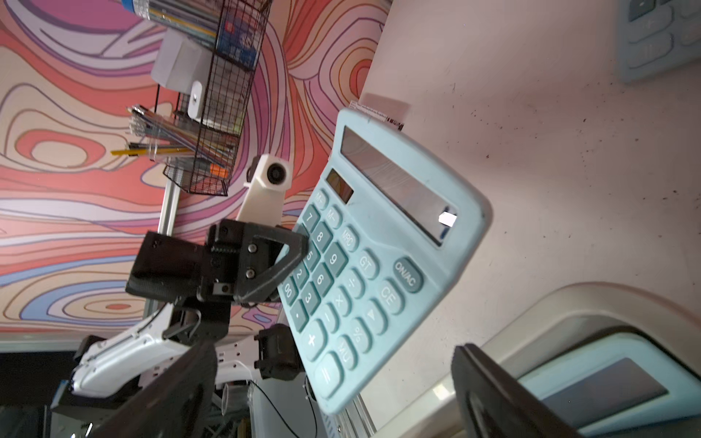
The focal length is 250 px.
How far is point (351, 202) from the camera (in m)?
0.163
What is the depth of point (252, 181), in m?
0.263
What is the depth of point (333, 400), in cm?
13.8
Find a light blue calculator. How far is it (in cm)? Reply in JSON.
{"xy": [395, 219], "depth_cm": 13.2}
